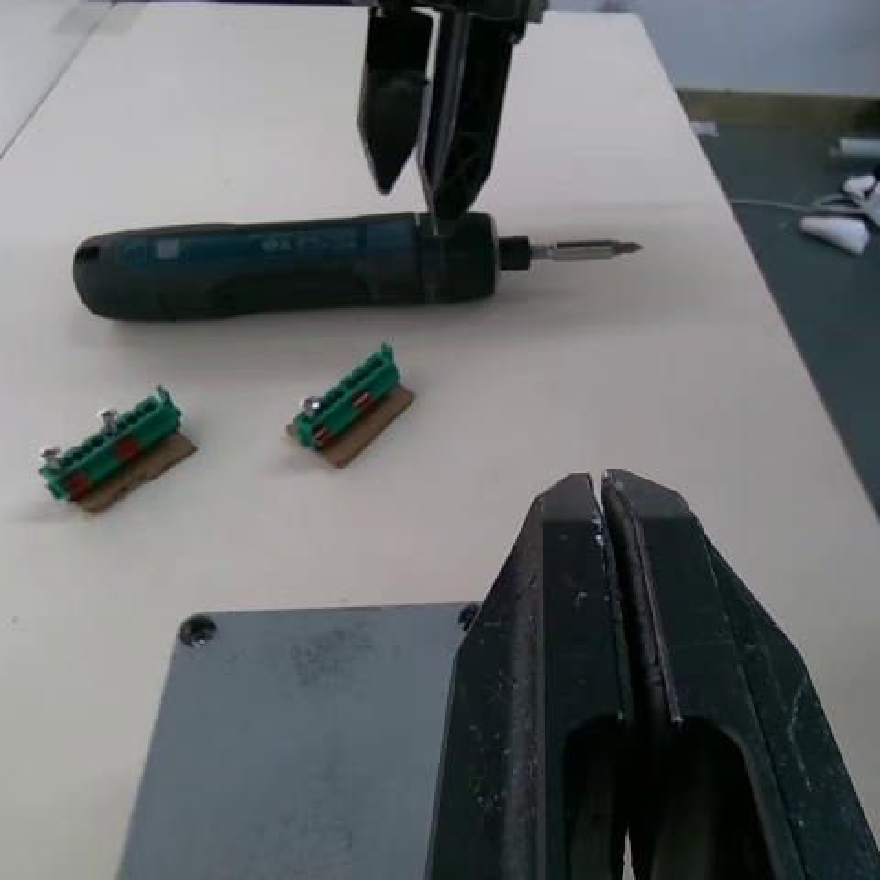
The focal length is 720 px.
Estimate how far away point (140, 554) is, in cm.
23.7
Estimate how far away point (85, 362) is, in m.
0.29
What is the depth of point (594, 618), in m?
0.06
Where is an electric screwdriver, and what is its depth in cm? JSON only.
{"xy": [211, 270], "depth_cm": 29.3}
